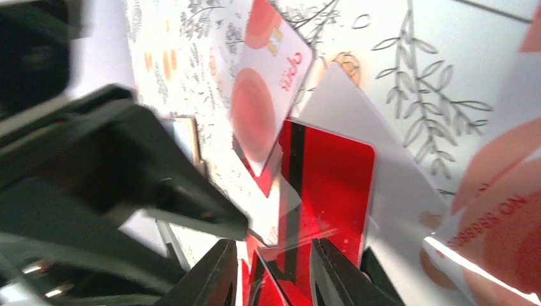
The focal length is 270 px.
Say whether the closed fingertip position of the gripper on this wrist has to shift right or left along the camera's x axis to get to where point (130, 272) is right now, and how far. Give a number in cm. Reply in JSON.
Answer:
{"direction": "left", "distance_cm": 5.2}

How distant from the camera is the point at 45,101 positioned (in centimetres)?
10.5

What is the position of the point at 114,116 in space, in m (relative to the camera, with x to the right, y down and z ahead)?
(-0.074, -0.018, 0.128)

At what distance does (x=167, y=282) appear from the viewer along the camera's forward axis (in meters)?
0.098

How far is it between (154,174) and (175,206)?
2.1cm

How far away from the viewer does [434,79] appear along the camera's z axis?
0.070 m

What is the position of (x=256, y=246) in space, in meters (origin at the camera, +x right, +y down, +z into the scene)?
(-0.010, 0.062, 0.186)

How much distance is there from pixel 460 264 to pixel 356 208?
0.116ft

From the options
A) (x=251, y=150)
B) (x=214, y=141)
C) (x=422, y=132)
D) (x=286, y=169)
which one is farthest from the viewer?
(x=214, y=141)

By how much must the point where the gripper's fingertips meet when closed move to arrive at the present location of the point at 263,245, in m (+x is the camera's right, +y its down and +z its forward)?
(-0.007, 0.024, 0.082)

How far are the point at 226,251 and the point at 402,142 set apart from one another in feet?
0.203

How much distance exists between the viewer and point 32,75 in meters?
0.092

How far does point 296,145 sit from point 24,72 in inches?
4.05

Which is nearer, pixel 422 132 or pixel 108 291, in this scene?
pixel 422 132

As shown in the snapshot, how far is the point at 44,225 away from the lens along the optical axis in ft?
0.293

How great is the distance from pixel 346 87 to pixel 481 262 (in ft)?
0.209

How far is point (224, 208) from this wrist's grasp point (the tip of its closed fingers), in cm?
3.8

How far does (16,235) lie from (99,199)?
0.057 meters

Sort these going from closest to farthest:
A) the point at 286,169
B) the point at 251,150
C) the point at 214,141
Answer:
1. the point at 286,169
2. the point at 251,150
3. the point at 214,141

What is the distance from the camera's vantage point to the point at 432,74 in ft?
0.232

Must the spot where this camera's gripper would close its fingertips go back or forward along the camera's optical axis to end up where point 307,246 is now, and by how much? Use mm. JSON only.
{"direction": "forward", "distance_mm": 37}

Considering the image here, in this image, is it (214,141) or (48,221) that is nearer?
(48,221)

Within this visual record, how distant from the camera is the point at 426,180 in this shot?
0.252 feet

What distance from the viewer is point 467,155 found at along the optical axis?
6.7 cm

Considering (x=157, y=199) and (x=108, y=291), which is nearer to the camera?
(x=108, y=291)

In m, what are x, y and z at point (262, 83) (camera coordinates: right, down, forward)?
(-0.005, -0.037, 0.143)

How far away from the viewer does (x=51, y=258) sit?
92mm
